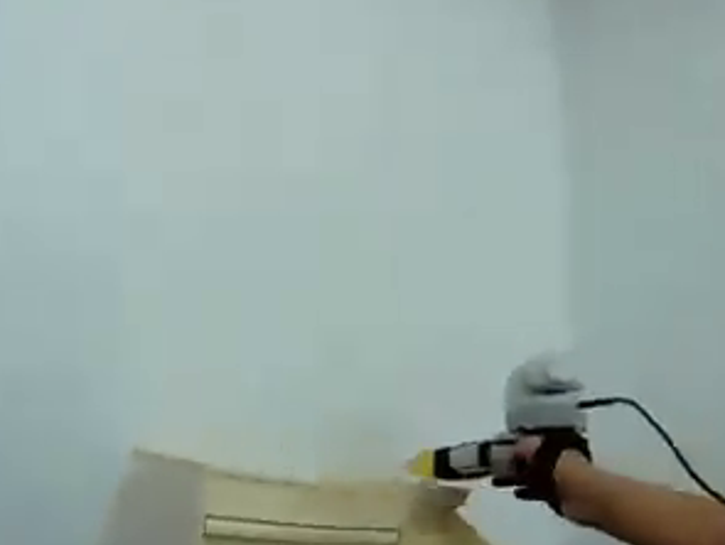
Estimate depth: the spot at (310, 347).
(A) 62.3 centimetres
(B) 88.5 centimetres
(A) 62.3 centimetres
Estimate depth: the spot at (490, 74).
(A) 101.4 centimetres
(B) 47.9 centimetres
(C) 454.9 centimetres
(D) 214.7 centimetres
(A) 101.4 centimetres
Estimate depth: the spot at (630, 168).
(A) 144.1 centimetres
(B) 96.2 centimetres
(B) 96.2 centimetres
